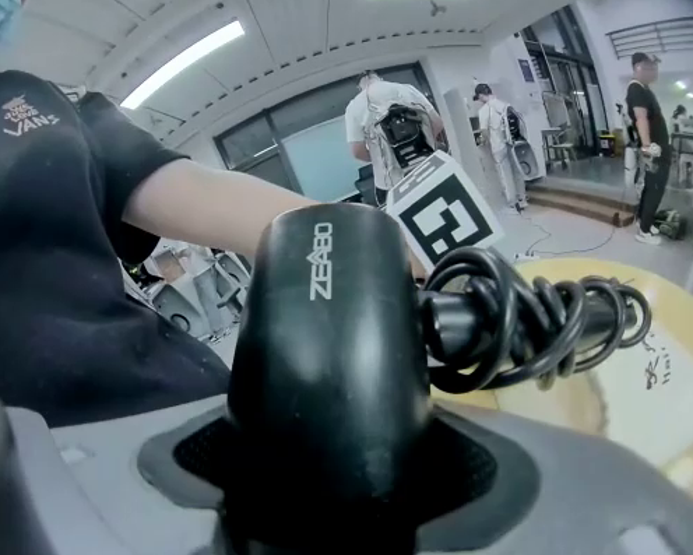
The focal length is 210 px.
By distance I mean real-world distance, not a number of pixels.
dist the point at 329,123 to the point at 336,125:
0.4 feet
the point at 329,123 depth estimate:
9.9 feet
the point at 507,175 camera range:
9.3 feet
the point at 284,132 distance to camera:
9.9 feet
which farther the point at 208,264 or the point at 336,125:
the point at 336,125
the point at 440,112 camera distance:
9.8 feet
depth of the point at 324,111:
9.7 feet
